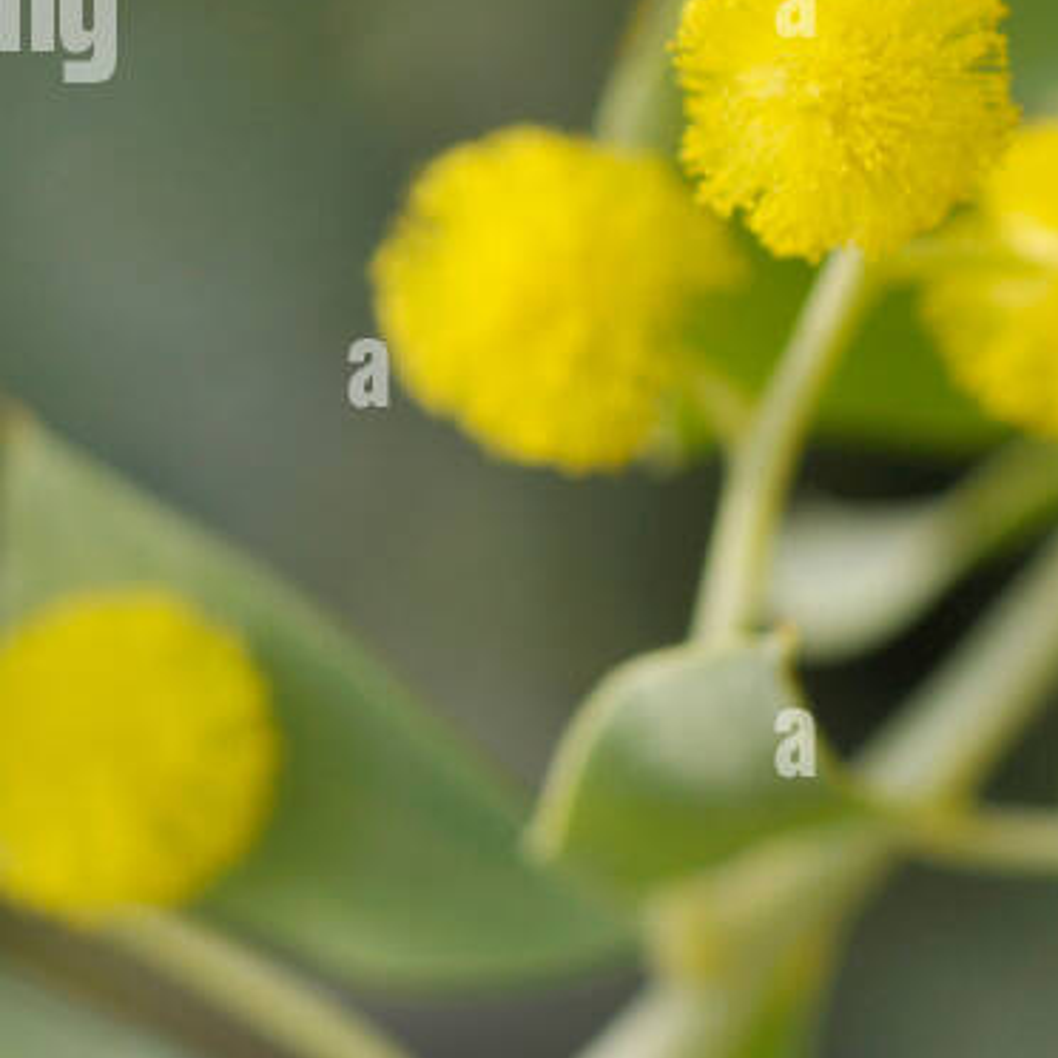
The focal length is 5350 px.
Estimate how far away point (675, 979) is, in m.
0.18
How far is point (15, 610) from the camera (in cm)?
17.8
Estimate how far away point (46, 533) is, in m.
0.18
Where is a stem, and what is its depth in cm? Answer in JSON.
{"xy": [772, 450], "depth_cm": 16.1}
